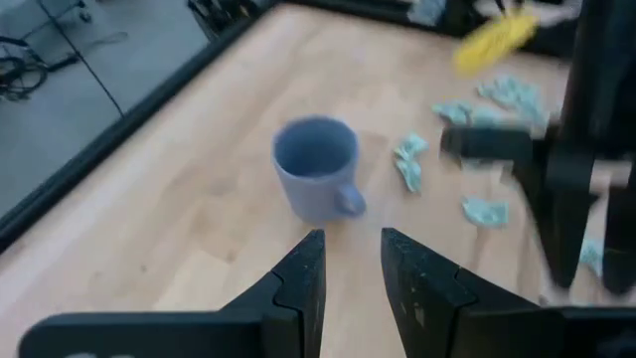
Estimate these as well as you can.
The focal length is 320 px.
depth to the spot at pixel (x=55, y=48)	2287 millimeters
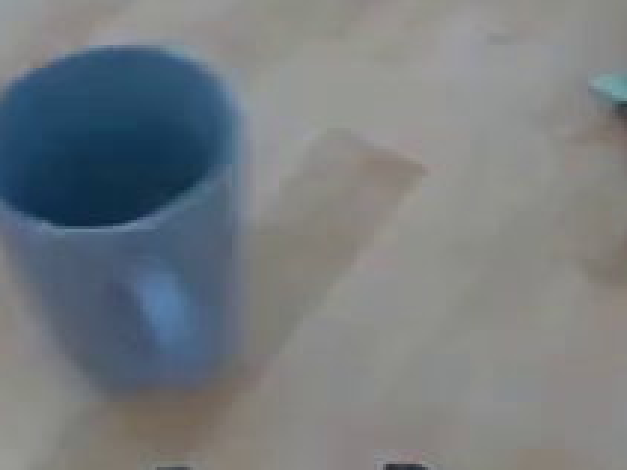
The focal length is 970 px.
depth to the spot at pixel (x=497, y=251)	398 millimeters
